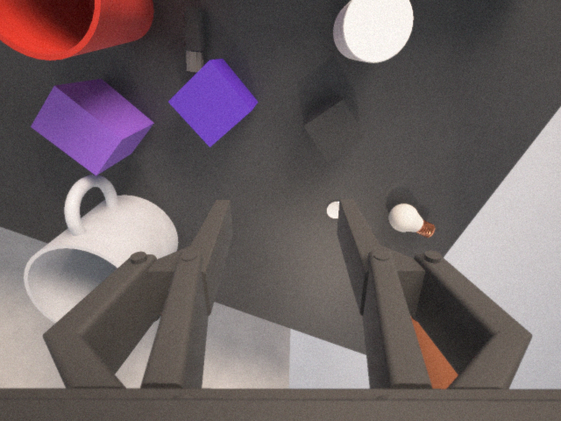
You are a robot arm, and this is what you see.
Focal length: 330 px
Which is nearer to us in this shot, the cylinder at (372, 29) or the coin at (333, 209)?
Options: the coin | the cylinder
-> the cylinder
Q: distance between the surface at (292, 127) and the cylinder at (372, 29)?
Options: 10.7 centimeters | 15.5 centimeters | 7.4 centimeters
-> 10.7 centimeters
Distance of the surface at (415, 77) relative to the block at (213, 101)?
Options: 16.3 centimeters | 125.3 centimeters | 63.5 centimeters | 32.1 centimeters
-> 16.3 centimeters
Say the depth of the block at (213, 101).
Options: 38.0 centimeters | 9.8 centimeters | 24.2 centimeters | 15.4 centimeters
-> 24.2 centimeters
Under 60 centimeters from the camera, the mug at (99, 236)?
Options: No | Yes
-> Yes
